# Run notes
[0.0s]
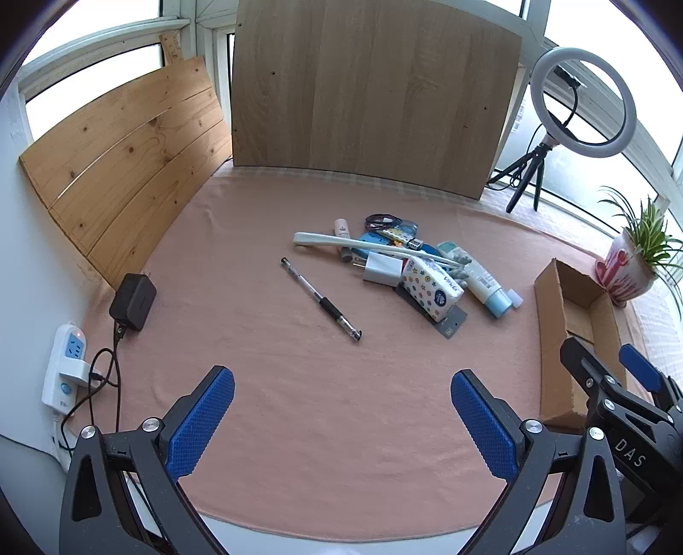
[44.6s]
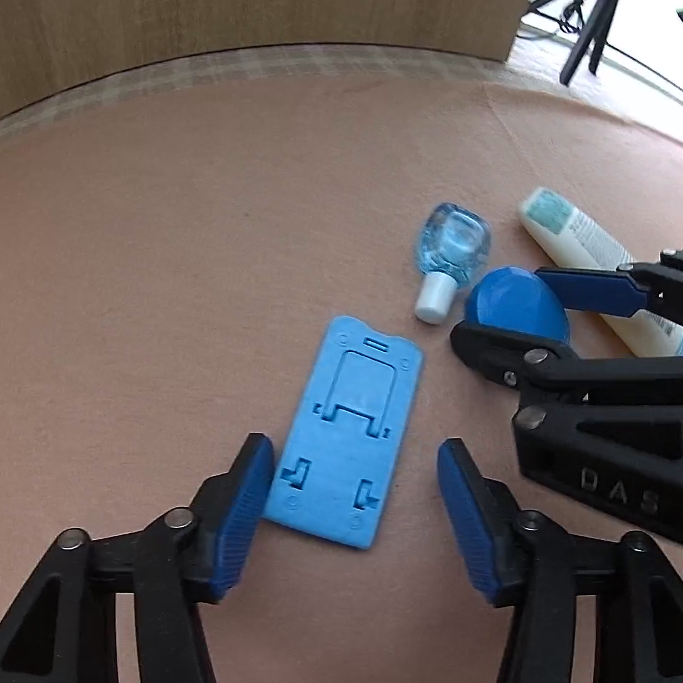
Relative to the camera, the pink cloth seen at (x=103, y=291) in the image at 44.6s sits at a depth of 0.138 metres.
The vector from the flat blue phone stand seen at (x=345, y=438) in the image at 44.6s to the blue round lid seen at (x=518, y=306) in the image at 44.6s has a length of 0.092 metres.
